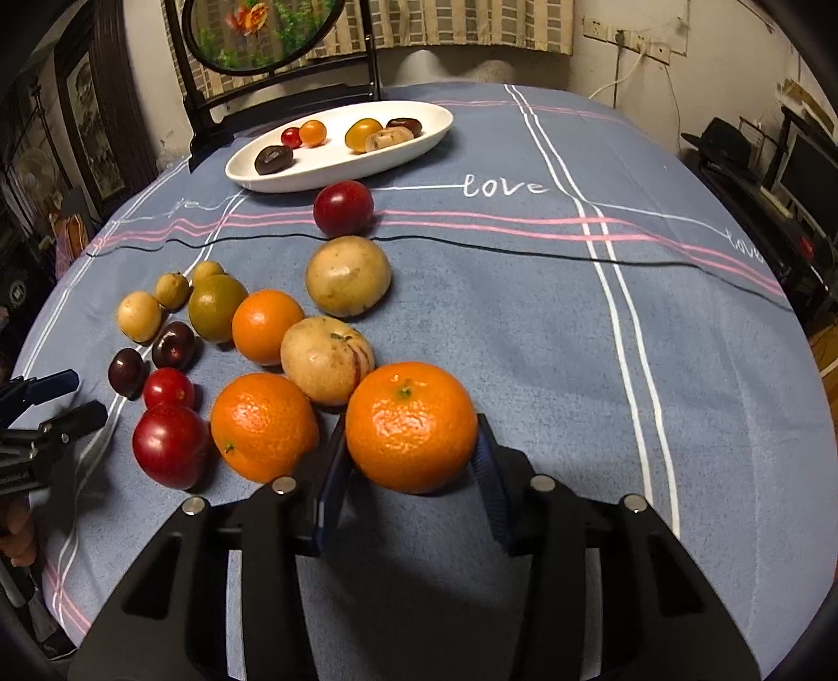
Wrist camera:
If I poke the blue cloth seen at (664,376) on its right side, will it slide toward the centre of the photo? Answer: yes
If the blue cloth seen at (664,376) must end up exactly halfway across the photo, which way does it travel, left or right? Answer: left
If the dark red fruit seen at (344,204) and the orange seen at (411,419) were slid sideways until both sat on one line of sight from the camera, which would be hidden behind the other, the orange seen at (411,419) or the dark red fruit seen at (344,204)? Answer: the dark red fruit
